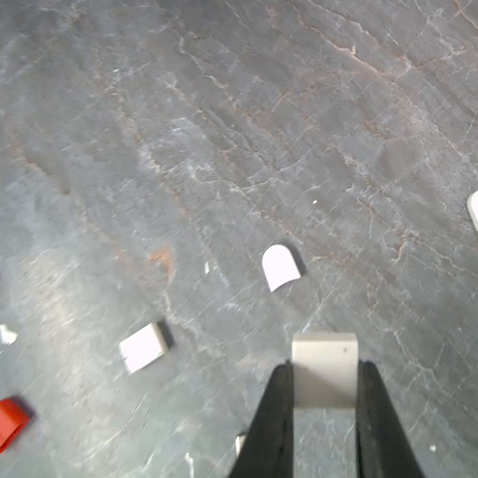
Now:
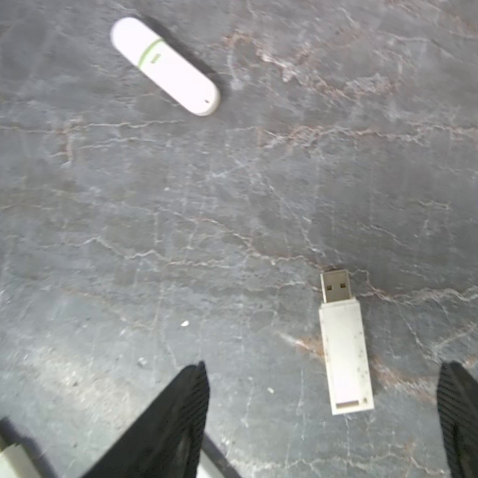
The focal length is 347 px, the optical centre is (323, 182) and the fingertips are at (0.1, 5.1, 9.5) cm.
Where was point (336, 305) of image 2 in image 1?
out of view
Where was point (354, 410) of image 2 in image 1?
out of view
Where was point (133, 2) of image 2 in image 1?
out of view
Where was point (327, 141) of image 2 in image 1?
out of view
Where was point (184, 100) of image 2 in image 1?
out of view
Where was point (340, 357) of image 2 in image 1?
out of view
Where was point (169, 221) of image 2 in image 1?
[452, 356]
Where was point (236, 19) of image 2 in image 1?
out of view
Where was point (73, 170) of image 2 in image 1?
[398, 268]
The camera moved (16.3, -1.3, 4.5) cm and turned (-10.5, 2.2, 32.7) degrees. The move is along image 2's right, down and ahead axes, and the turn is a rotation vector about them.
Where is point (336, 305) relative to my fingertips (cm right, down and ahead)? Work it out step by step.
Match in image 1: out of view, so can't triangulate
Depth ≈ 14.9 cm
Right of the camera ≈ 0.6 cm
Down from the camera ≈ 4.9 cm
Offset = (right, down, depth) − fingertips = (0.6, 4.9, 14.9) − (0.1, 5.1, 9.5) = (0.5, -0.2, 5.4) cm
Would the fingertips close on that exact spot? no
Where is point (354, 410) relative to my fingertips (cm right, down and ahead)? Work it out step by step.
Match in image 1: out of view, so can't triangulate
Depth ≈ 14.3 cm
Right of the camera ≈ 1.3 cm
Down from the camera ≈ 8.8 cm
Offset = (right, down, depth) − fingertips = (1.3, 8.8, 14.3) − (0.1, 5.1, 9.5) = (1.2, 3.7, 4.8) cm
Would the fingertips close on that exact spot? no
